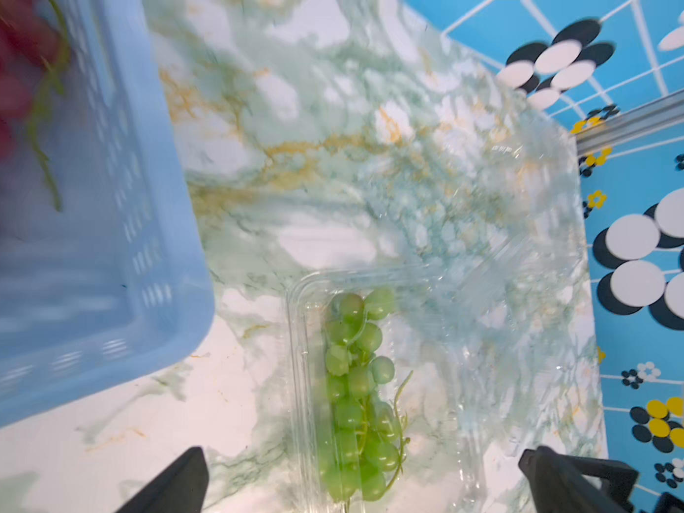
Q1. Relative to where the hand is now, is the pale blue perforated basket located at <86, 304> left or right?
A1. left

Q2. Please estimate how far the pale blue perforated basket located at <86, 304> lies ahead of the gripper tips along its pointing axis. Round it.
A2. 7 centimeters

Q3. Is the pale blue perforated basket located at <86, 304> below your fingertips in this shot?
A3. no

